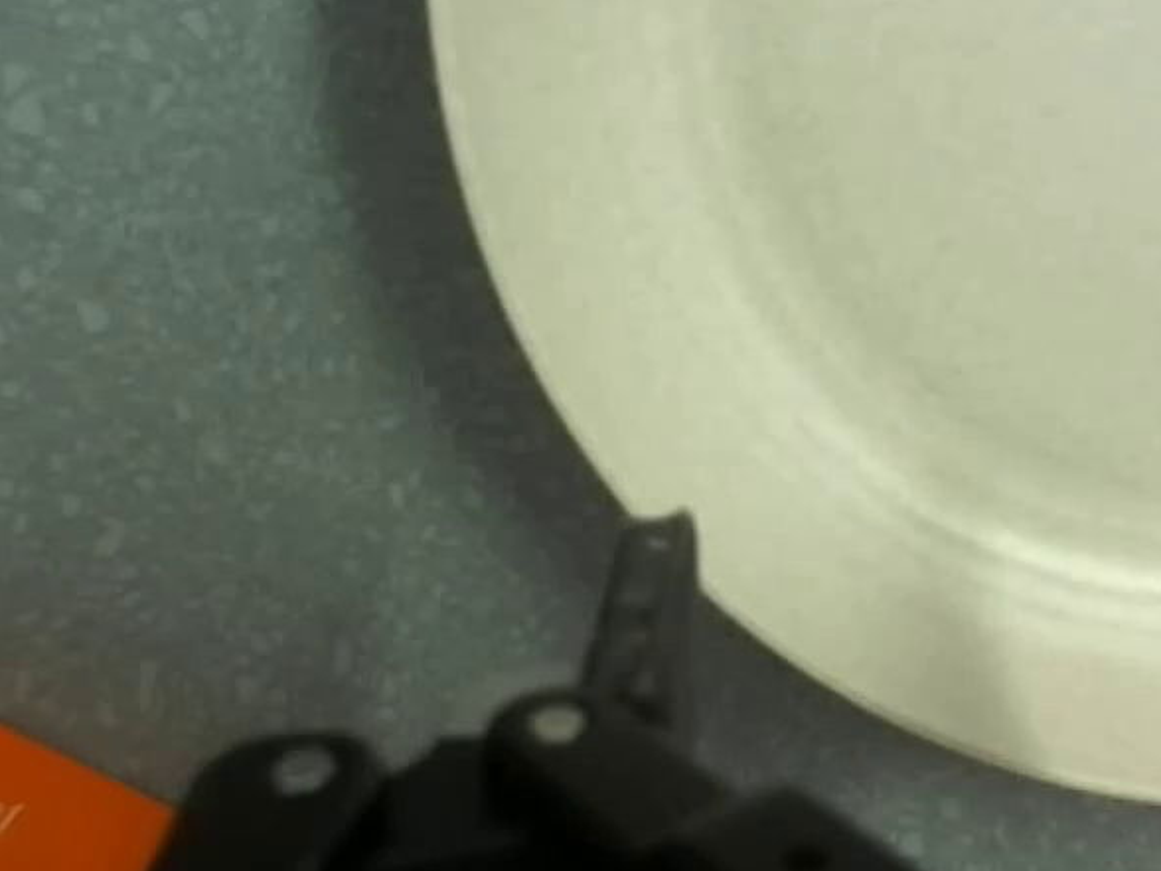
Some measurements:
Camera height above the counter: 22.6 cm.
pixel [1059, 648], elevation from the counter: 2.1 cm.
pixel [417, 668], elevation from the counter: 0.0 cm.
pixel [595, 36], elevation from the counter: 1.6 cm.
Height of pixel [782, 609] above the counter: 3.5 cm.
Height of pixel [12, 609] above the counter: 0.0 cm.
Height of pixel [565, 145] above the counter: 2.3 cm.
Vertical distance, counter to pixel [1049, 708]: 3.0 cm.
